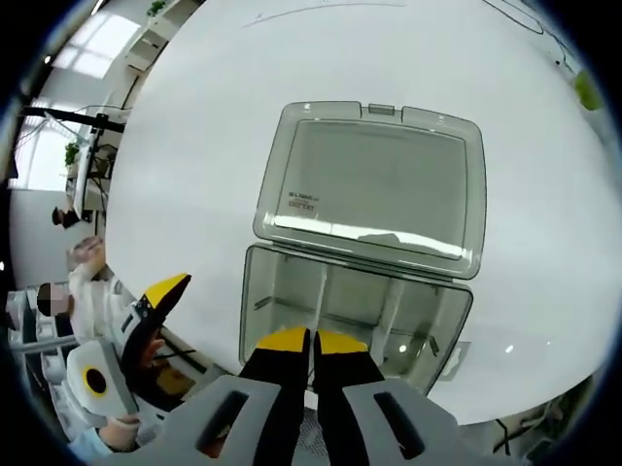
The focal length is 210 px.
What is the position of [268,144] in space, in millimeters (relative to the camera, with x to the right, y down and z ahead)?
(-43, -94, 189)

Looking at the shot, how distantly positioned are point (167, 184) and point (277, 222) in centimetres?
22.6

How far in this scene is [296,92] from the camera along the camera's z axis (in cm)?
17.8

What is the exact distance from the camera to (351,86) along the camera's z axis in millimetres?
159

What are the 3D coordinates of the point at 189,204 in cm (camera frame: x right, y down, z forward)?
(-15.8, -4.3, 22.9)

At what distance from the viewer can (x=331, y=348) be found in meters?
0.089

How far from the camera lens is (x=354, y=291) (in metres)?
0.165

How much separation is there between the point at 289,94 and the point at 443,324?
0.846 ft

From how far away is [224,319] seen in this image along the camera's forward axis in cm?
21.3

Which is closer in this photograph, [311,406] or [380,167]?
[380,167]

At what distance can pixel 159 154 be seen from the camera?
0.856 feet

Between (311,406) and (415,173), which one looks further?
(311,406)

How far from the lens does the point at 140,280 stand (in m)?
0.291

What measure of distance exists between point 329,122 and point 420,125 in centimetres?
7.0

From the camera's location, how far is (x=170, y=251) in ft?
0.806

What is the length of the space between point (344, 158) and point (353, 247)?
0.211 ft

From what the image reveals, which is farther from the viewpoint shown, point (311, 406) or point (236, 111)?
point (236, 111)
